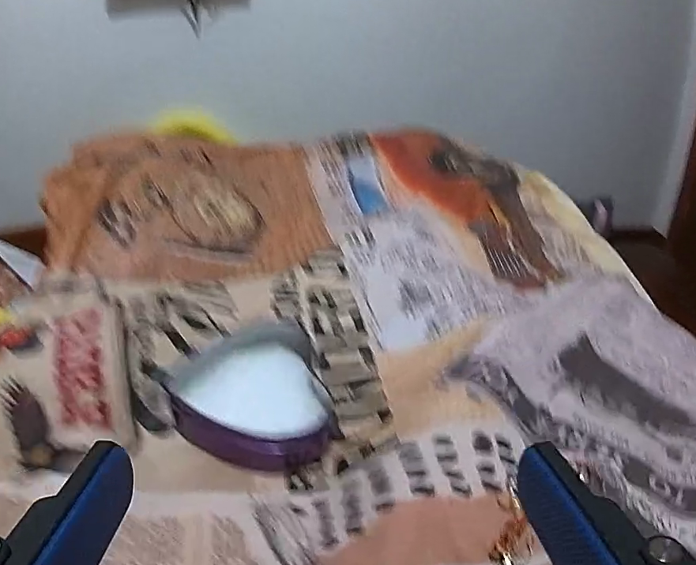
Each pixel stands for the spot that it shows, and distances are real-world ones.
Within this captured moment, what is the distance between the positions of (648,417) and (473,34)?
1.473 metres

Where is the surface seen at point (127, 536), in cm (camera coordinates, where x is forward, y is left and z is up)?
(20.0, 10.9, -12.6)

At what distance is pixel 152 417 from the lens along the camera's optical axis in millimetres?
287

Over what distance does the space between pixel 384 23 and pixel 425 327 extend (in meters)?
1.281

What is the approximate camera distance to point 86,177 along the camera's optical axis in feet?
1.840

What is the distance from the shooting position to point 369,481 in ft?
0.753

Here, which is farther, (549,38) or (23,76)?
(549,38)

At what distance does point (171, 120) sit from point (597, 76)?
5.089 feet

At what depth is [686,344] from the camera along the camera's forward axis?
371 millimetres

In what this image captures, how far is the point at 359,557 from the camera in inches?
7.25

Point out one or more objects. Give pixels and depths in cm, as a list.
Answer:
- jewelry (513, 542): 18.2 cm
- purple heart-shaped box (254, 405): 27.9 cm

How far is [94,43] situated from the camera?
114.5cm

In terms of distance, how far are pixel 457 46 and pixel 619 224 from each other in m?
1.171

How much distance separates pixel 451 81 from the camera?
148.9 centimetres

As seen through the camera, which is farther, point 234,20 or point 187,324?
point 234,20

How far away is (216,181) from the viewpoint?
65.9 centimetres

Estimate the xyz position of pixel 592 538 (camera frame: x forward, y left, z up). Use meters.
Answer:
(0.070, -0.045, -0.045)

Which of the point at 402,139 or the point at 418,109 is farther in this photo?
the point at 418,109
